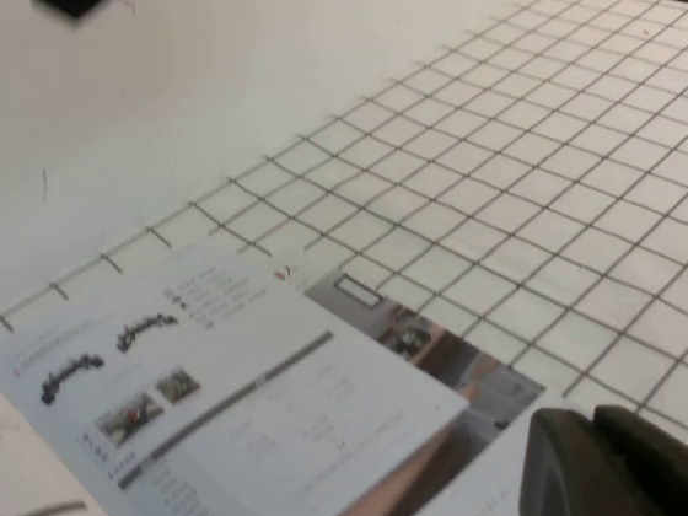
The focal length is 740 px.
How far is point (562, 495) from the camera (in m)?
0.093
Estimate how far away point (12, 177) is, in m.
0.556
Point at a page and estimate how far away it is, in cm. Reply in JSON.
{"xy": [225, 415], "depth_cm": 48.9}
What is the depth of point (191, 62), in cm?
62.7
